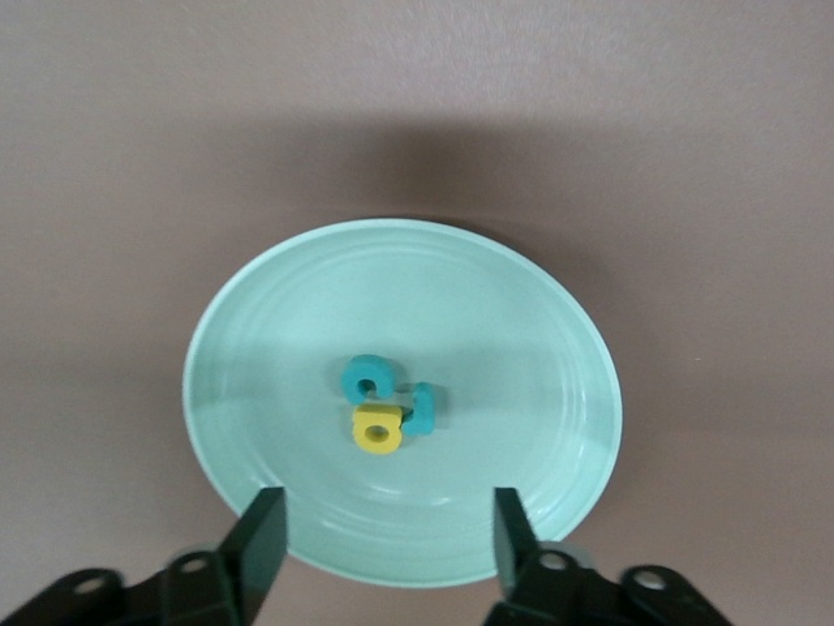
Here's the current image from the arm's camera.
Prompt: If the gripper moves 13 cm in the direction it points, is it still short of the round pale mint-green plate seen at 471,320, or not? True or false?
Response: false

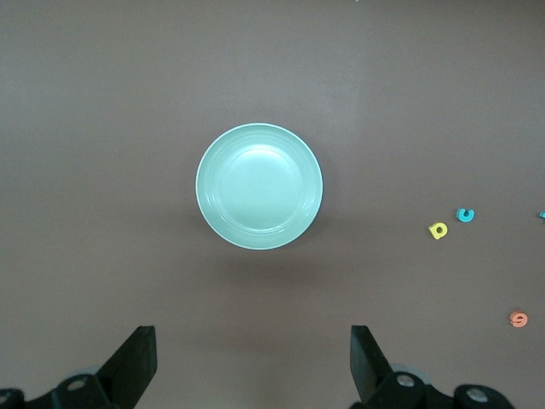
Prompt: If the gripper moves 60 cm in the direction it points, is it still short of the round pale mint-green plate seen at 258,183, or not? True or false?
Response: false

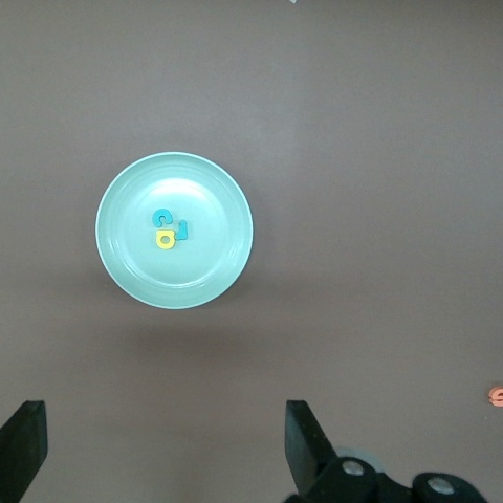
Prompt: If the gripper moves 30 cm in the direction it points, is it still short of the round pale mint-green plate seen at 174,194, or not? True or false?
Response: true

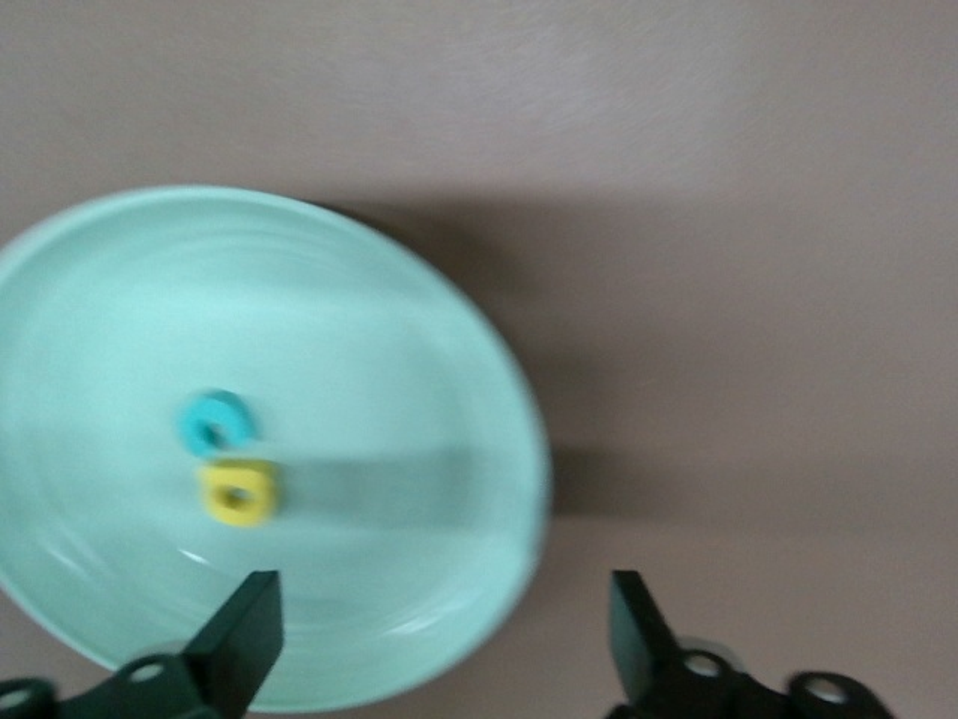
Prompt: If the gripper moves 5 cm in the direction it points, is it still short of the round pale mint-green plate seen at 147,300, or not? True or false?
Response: false

